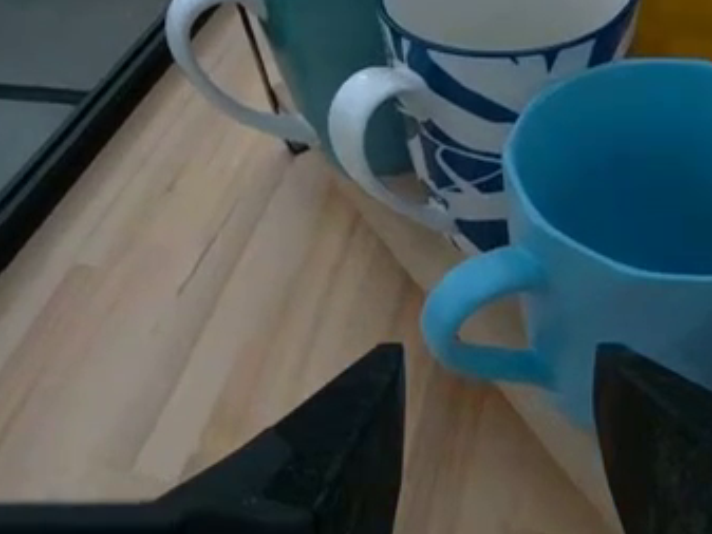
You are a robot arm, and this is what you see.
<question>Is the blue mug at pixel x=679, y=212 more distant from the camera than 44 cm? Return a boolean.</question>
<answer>false</answer>
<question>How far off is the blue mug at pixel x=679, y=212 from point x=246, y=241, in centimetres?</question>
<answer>23.1 cm</answer>
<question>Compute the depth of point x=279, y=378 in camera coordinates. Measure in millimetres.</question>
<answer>313 mm</answer>
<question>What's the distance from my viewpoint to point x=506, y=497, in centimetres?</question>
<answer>25.7 cm</answer>
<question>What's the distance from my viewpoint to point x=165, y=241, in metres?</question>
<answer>0.386 m</answer>
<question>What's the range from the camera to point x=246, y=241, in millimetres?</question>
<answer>375 mm</answer>
